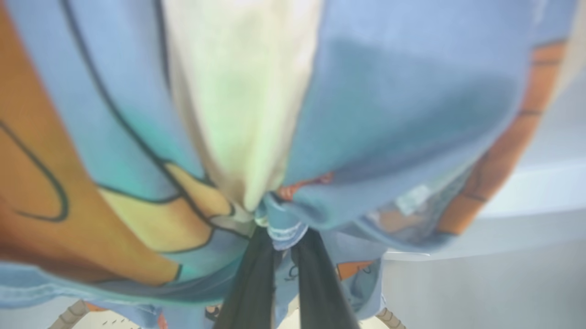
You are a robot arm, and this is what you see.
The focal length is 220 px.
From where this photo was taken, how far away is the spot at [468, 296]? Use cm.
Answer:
roughly 36.5 cm
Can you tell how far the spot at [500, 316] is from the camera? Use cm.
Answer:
roughly 35.4 cm
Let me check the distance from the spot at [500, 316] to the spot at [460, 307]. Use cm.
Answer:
roughly 7.6 cm
